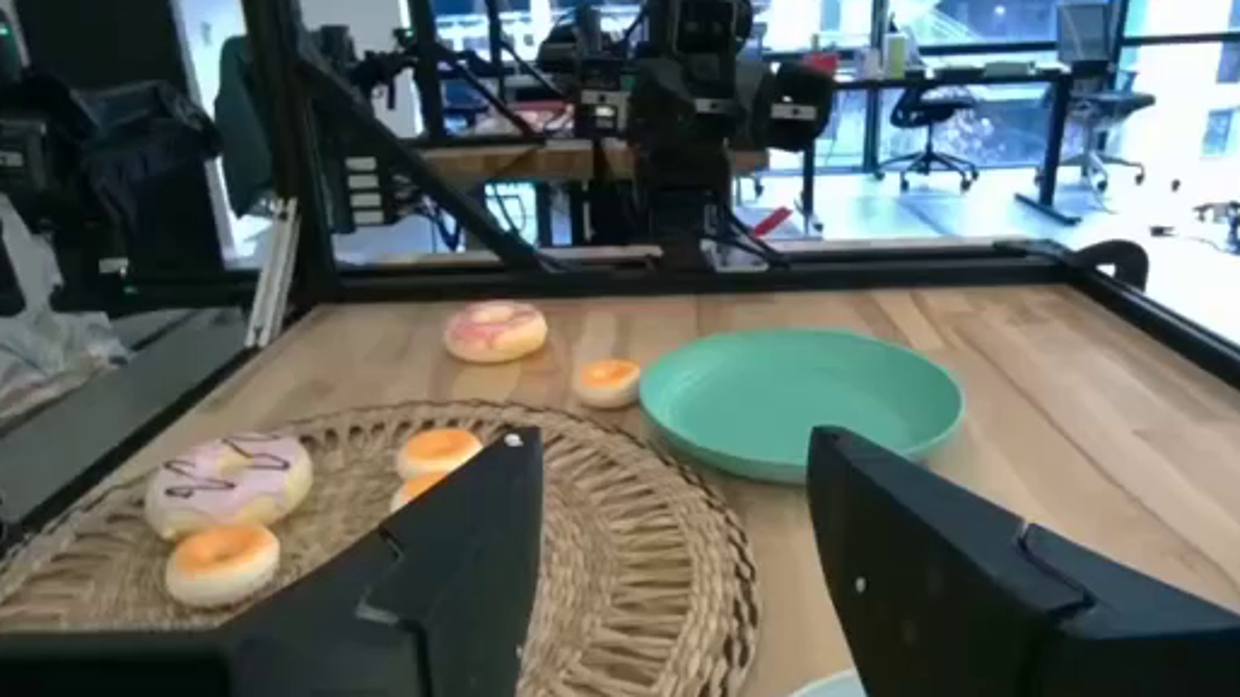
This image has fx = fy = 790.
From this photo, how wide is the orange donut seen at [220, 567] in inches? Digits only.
1.9
